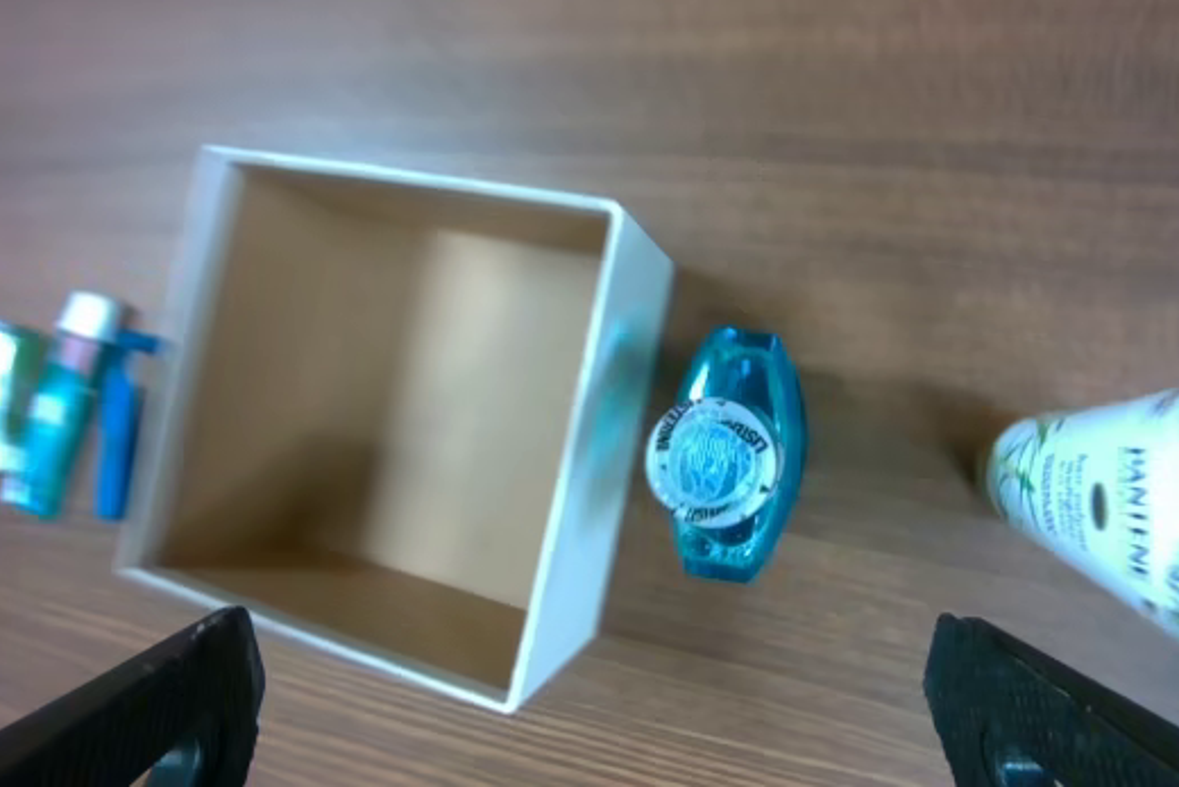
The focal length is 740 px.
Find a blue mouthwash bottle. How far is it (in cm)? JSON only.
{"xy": [726, 438], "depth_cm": 17.6}
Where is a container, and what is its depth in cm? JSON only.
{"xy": [400, 393], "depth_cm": 39.4}
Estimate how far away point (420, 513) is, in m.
0.386
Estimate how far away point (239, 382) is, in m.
0.349
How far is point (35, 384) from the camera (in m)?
0.456
